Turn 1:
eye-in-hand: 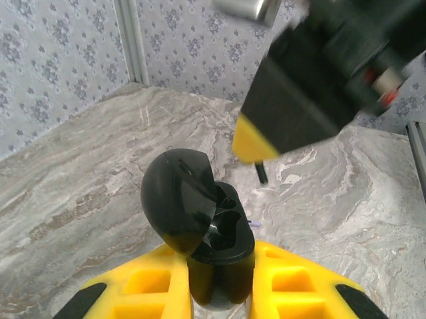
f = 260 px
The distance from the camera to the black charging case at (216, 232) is 7.9 centimetres.
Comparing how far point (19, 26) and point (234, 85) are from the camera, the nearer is point (19, 26).
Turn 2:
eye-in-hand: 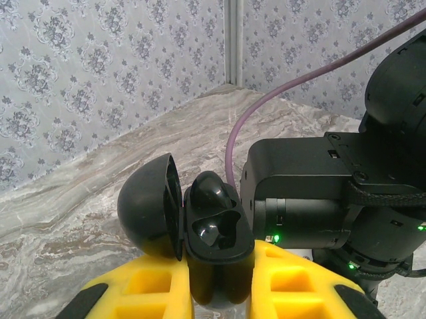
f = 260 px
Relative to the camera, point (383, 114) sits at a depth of 14.7 centimetres.
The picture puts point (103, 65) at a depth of 53.7 centimetres.
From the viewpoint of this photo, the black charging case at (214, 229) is 8.1 centimetres away.
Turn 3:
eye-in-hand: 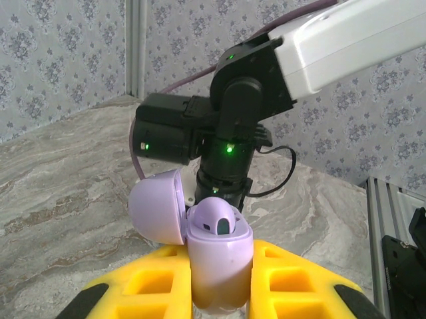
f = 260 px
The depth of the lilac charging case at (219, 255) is 6.8 centimetres.
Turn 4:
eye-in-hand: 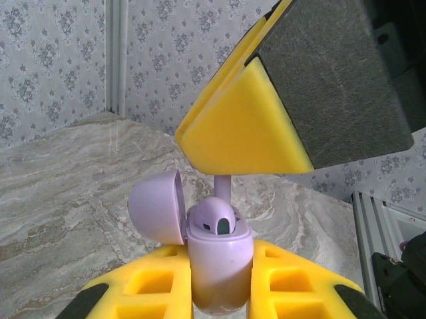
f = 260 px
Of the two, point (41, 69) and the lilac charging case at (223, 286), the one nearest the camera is the lilac charging case at (223, 286).
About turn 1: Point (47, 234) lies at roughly 35.4 centimetres from the camera.
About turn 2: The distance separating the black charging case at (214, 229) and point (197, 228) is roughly 0.6 centimetres.
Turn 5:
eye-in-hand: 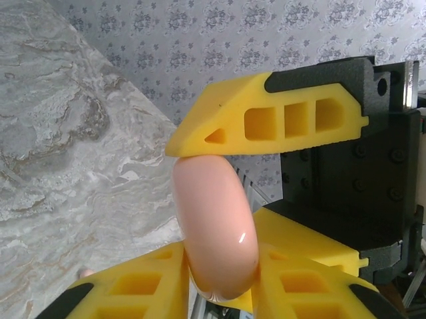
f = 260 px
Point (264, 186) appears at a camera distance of 78.2 centimetres.
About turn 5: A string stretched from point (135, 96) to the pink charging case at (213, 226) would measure 58.1 centimetres.
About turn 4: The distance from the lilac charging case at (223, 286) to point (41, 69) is 65.5 centimetres.
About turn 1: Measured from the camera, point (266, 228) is 36.4 centimetres away.
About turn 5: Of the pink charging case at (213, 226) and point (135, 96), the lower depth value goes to the pink charging case at (213, 226).
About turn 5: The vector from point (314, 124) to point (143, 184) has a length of 41.8 centimetres.
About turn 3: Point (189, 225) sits 7.8 centimetres from the camera.
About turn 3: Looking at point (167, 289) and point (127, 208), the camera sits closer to point (167, 289).
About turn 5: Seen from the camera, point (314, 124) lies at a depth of 8.6 centimetres.
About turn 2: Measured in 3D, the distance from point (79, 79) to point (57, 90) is 4.6 centimetres.
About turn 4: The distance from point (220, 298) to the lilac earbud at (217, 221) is 2.2 centimetres.
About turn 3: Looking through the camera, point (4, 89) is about 49.7 centimetres away.
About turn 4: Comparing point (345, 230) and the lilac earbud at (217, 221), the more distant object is point (345, 230).
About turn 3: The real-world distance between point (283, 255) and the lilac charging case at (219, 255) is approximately 1.9 centimetres.
